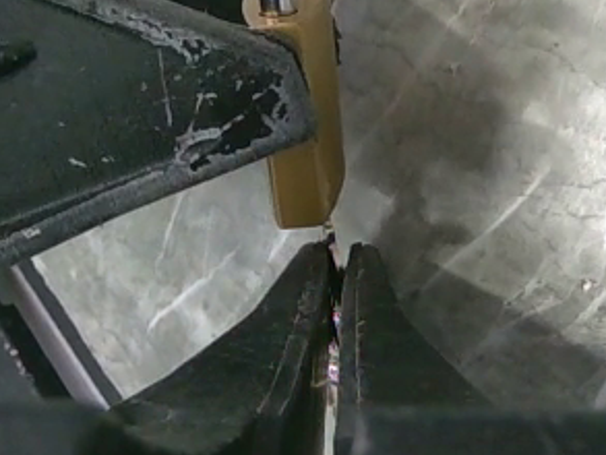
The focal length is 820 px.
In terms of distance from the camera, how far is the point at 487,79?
12.7 centimetres

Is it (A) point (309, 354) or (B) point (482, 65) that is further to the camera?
(B) point (482, 65)

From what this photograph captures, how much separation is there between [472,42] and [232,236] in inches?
3.29

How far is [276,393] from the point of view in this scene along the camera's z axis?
83mm

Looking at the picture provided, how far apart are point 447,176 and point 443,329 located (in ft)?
0.089

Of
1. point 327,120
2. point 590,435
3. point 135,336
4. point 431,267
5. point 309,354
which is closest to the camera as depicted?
point 590,435

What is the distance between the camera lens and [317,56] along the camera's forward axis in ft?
0.364

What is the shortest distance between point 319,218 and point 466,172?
0.089 feet

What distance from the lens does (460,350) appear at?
14.0 centimetres

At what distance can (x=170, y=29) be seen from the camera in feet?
0.330

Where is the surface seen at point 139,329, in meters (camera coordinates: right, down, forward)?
(-0.045, 0.028, 0.236)

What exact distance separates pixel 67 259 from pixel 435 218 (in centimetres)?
16.5

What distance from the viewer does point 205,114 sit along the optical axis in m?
0.104

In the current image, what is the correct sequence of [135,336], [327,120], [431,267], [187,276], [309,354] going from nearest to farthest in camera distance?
[309,354] → [327,120] → [431,267] → [187,276] → [135,336]

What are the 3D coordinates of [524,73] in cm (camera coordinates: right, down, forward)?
(3.4, -2.4, 12.1)

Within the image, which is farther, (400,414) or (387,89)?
(387,89)

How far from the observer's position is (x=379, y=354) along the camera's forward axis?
3.67 inches

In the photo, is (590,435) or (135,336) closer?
(590,435)

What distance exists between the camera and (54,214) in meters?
0.108

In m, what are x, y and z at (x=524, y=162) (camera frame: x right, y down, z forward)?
(0.034, -0.010, 0.124)

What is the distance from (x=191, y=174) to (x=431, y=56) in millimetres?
51

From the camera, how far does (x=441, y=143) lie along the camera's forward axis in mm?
137

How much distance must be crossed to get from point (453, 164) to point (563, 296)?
2.9 centimetres
